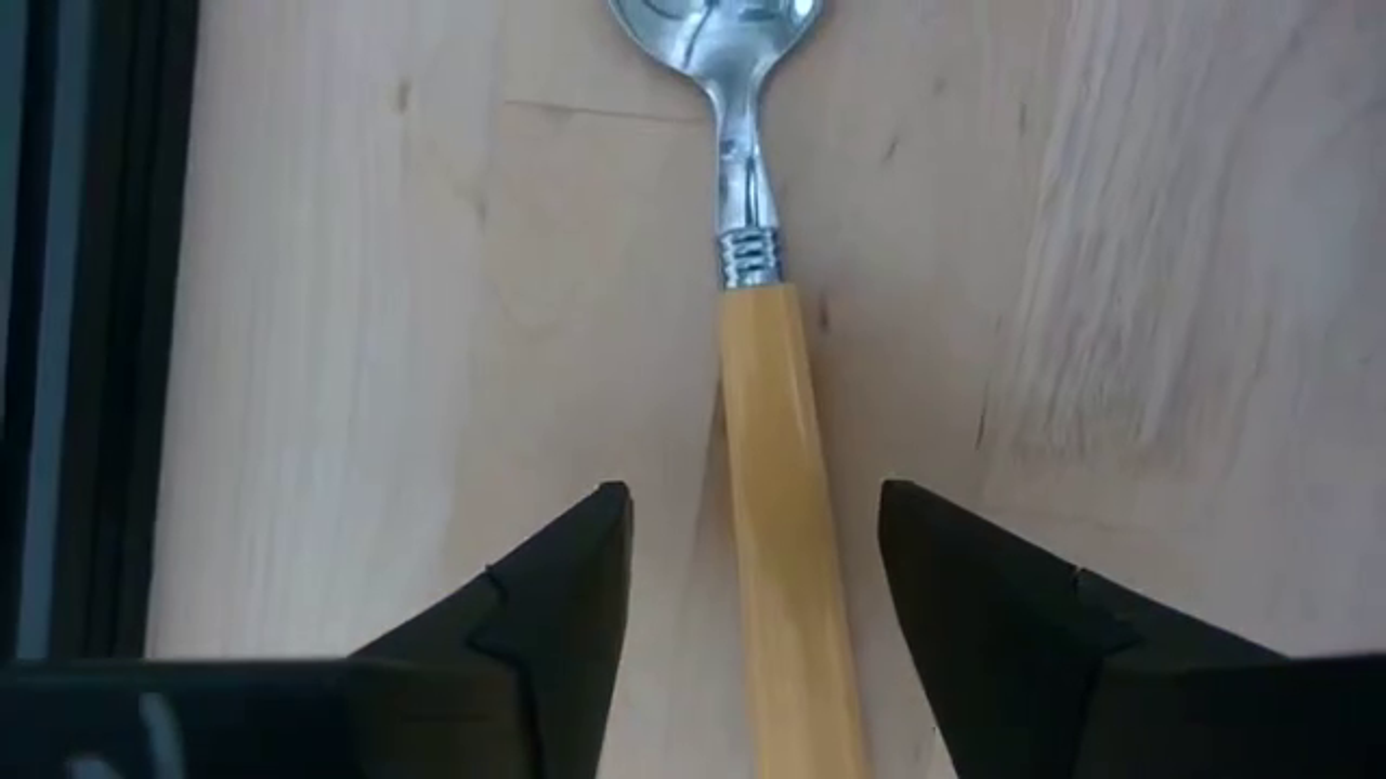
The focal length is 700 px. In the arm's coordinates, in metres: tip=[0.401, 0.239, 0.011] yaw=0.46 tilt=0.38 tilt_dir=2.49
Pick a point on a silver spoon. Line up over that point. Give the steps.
Silver spoon: pixel (763, 412)
Spot straight below the gripper: (765, 513)
Offset right in the image ≈ -0.001 m
Offset up in the image ≈ 0.016 m
Image right, in the arm's axes = (cos(yaw), sin(yaw)) = (cos(0.46), sin(0.46)) = (0.896, 0.444)
Image up, in the arm's axes = (-sin(yaw), cos(yaw)) = (-0.444, 0.896)
Move = offset right · image right + offset up · image up = -0.001 · (0.896, 0.444) + 0.016 · (-0.444, 0.896) = (-0.008, 0.014) m
Goal = tip + move = (0.401, 0.239) + (-0.008, 0.014) = (0.393, 0.253) m
Distance to move = √((-0.008)² + 0.014²) = 0.016 m
Already lined up (within 0.02 m)? 0.016 < 0.02, so yes
